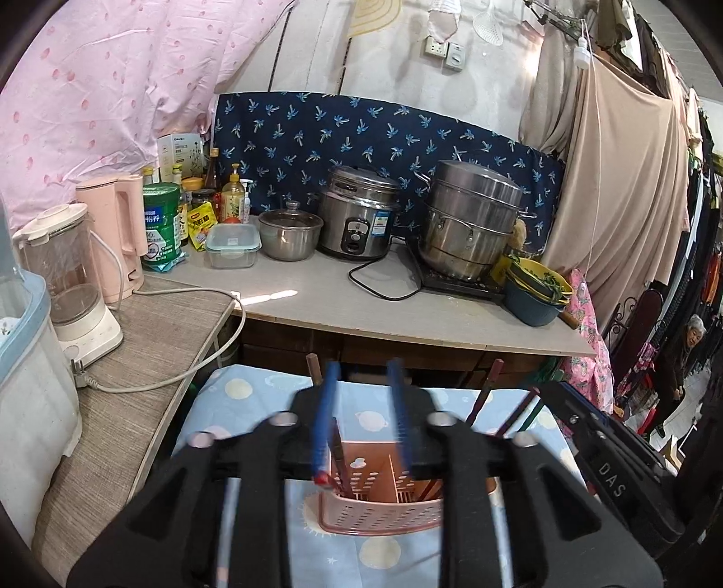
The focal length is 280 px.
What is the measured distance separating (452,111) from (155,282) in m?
1.198

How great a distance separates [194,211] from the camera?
71.7cm

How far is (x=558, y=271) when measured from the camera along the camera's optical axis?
1.009 metres

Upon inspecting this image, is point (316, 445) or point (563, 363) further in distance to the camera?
point (563, 363)

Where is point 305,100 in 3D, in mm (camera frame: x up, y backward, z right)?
(698, -820, -206)

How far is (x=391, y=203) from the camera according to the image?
803 mm

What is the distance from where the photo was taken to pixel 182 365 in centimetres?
34.3

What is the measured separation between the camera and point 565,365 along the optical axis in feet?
2.586

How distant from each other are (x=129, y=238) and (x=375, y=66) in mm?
1051

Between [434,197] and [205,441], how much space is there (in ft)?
2.625

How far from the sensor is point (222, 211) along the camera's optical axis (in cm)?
81.0

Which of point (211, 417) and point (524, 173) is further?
point (524, 173)

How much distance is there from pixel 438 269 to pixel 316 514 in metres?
0.698

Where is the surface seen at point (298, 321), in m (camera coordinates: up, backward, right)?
(-0.057, -0.552, -0.131)

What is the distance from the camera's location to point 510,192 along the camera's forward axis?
2.133ft

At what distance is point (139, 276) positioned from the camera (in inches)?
18.22

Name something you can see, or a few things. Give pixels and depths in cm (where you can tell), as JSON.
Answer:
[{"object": "rice cooker", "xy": [356, 213], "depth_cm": 76.4}, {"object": "pink perforated utensil holder", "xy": [384, 511], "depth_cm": 19.3}, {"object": "blue patterned cloth", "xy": [252, 389], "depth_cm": 42.0}, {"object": "person", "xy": [678, 362]}, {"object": "counter", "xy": [362, 299], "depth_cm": 67.0}, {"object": "pink kettle", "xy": [112, 235]}]

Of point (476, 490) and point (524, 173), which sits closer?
point (476, 490)
